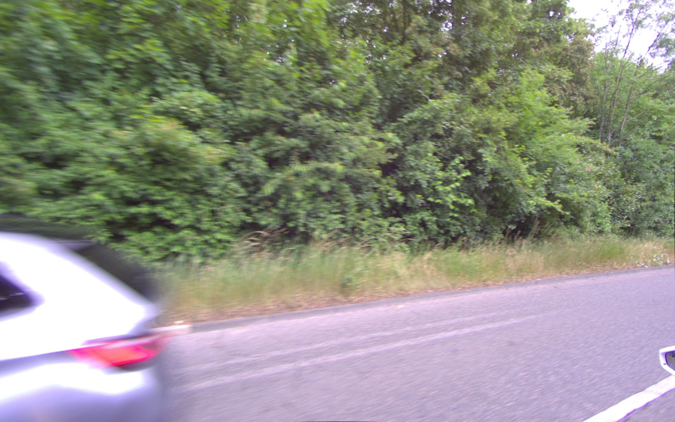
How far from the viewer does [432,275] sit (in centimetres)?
688

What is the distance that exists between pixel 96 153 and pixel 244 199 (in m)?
2.16

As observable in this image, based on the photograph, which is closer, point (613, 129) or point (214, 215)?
point (214, 215)

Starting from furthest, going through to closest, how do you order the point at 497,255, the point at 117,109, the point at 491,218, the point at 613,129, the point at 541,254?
the point at 613,129, the point at 491,218, the point at 541,254, the point at 497,255, the point at 117,109

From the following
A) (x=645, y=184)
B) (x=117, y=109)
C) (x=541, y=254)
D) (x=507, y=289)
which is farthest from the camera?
(x=645, y=184)

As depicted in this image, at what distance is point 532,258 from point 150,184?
26.7ft

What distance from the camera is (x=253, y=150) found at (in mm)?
6117

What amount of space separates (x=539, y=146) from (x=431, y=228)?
13.4 feet

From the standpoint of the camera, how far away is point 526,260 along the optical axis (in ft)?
25.9

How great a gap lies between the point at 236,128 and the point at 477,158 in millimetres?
5811

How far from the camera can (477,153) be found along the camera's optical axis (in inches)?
338

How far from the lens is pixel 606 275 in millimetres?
8889

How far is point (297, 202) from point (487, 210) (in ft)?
19.8

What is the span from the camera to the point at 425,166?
7611 mm

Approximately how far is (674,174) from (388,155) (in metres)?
14.5

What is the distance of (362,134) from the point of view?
22.4 feet

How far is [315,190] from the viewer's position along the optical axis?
638cm

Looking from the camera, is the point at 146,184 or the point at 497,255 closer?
the point at 146,184

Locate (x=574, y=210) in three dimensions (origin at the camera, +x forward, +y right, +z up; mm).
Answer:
(10833, 7332, 81)

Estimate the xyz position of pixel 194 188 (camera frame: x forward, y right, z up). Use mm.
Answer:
(5568, -2345, 393)

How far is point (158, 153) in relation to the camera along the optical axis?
5.02 meters

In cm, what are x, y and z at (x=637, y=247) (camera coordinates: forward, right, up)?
(1064, 916, -101)
